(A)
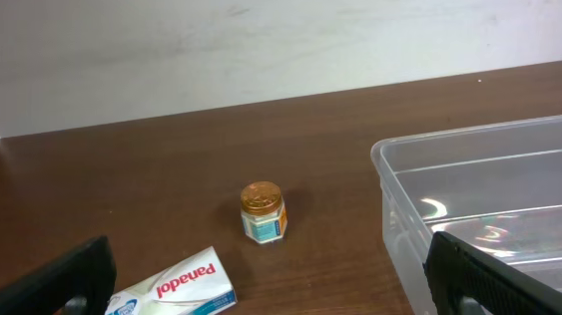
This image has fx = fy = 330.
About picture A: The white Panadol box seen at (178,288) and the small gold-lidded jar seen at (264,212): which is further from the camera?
small gold-lidded jar

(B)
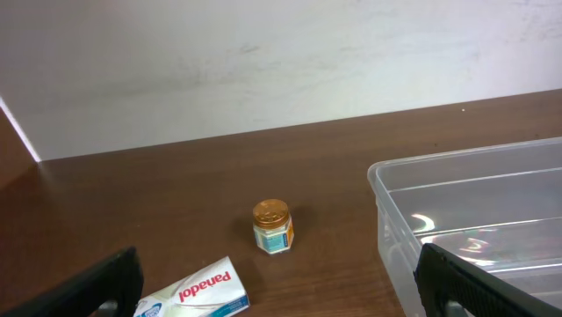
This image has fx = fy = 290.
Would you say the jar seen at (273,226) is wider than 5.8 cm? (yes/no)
No

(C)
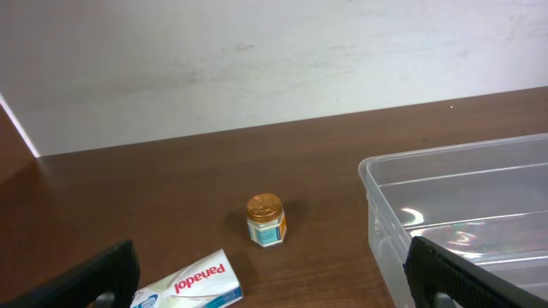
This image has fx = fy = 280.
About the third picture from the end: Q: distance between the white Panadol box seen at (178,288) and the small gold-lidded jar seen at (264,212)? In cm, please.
10

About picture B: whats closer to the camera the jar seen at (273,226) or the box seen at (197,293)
box

